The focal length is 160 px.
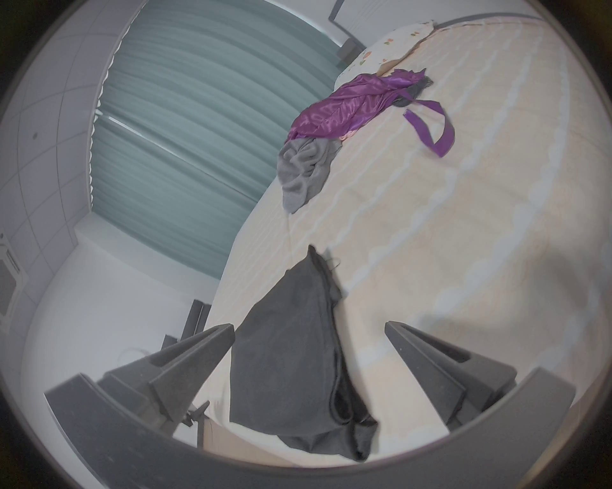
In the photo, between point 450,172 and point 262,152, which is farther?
point 262,152

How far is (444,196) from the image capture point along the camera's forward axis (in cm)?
12.3

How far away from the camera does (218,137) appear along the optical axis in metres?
1.276

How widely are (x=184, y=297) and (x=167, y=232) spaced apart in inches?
39.39

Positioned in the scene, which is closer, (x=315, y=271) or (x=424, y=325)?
(x=424, y=325)

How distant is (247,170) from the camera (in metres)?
1.524

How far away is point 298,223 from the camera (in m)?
0.378

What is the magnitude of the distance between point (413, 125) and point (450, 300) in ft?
0.808

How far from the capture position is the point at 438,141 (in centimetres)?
13.0

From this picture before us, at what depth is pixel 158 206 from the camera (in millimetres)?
1620

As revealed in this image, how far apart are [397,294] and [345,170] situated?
26.6 centimetres

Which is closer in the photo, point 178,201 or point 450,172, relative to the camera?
point 450,172

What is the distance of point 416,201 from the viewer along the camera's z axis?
0.150 m

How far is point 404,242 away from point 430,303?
6.3cm

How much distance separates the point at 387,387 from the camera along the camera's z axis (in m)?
0.093

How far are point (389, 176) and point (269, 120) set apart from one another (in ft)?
4.998

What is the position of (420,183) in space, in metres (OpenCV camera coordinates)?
(0.126, -0.067, 0.152)

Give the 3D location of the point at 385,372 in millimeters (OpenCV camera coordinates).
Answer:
(62, 100, 101)

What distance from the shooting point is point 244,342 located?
0.281 metres

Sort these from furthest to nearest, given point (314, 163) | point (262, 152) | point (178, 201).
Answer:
point (178, 201) → point (262, 152) → point (314, 163)

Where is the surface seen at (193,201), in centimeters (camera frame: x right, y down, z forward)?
(-131.2, -50.0, 167.0)

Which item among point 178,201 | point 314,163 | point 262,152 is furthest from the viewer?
point 178,201

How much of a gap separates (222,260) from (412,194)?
2550 mm
